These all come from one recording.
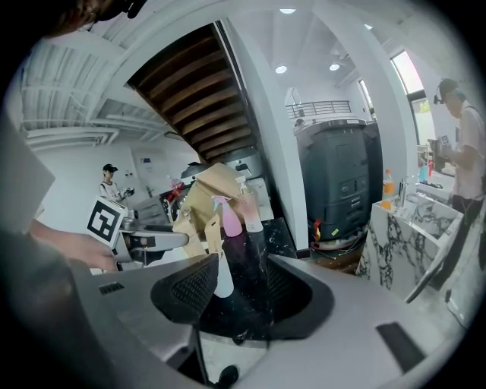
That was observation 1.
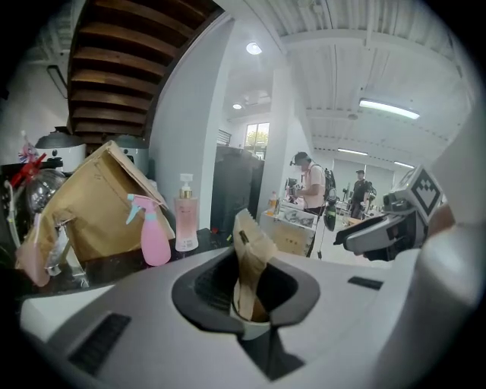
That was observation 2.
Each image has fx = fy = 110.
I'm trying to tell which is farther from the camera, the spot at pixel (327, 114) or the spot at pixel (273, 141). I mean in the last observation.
The spot at pixel (327, 114).
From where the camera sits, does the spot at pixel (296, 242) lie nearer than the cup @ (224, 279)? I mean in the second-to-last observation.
No.
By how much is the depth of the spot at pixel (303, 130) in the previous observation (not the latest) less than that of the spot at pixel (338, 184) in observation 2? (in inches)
138.2 inches.
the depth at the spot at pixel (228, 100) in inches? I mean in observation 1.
57.1 inches.
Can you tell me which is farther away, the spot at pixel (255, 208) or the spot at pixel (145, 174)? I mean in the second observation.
The spot at pixel (255, 208).
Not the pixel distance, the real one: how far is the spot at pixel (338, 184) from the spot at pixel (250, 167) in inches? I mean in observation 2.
205.8 inches.
